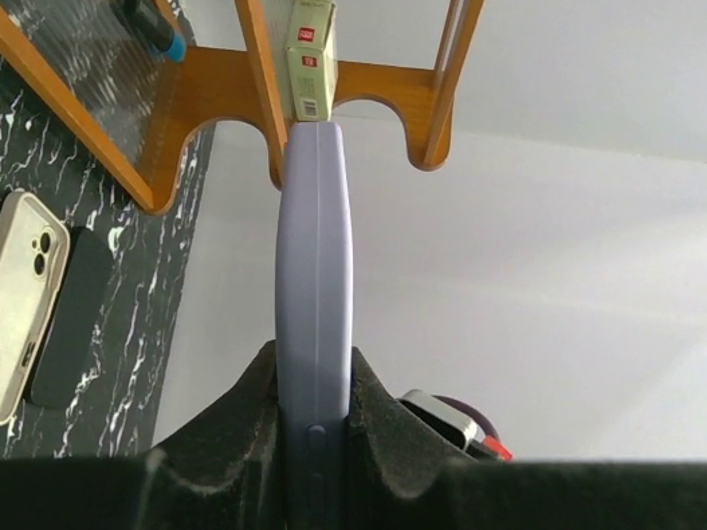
1. Tell me how much more distant pixel (568, 43) is than pixel (322, 259). Reply in plain English.
Pixel (568, 43) sits 0.597m further back.
2. Tell me the distance from the viewpoint to pixel (305, 471). Reply in plain English.
Around 0.098m.
3. how far is pixel (322, 259) from pixel (613, 361) in real life
Reply in plain English.
Looks like 0.798m.
